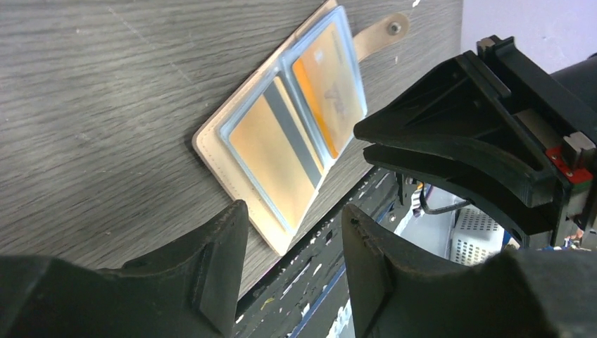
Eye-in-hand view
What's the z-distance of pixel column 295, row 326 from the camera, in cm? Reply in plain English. From the viewpoint of this photo, pixel column 295, row 326 is 24cm away.
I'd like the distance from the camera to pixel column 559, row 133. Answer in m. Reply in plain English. From the lens, pixel column 559, row 133 is about 0.14m away.
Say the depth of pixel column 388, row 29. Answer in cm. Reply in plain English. The depth of pixel column 388, row 29 is 24cm.
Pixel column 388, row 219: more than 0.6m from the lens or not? No
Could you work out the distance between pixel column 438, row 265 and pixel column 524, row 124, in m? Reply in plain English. Pixel column 524, row 124 lies at a distance from pixel column 438, row 265 of about 0.12m.
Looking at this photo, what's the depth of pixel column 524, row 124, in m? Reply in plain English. In this image, the depth of pixel column 524, row 124 is roughly 0.14m.
